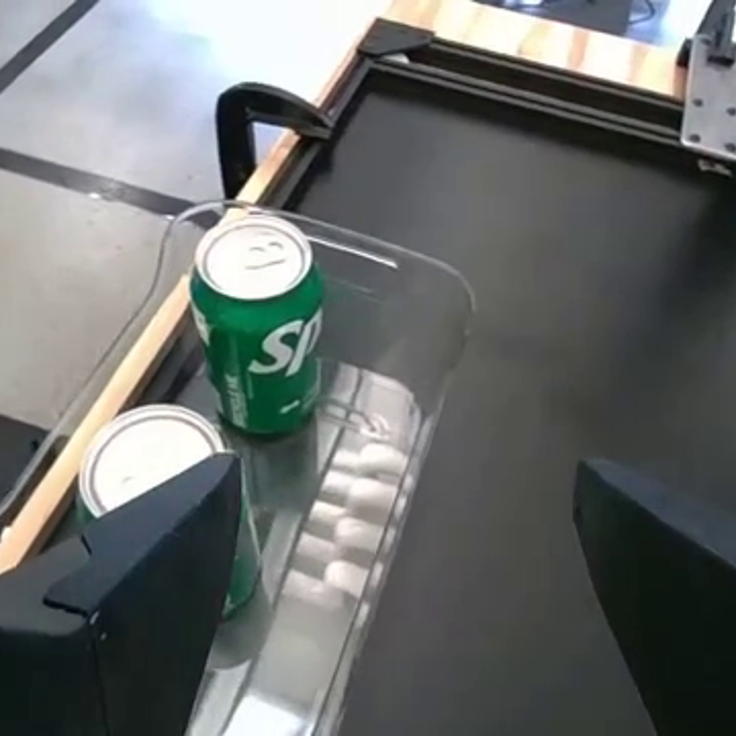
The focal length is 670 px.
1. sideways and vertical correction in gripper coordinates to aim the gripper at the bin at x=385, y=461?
0.010 m to the right / 0.130 m down.
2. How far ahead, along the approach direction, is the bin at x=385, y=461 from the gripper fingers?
Approximately 0.260 m.
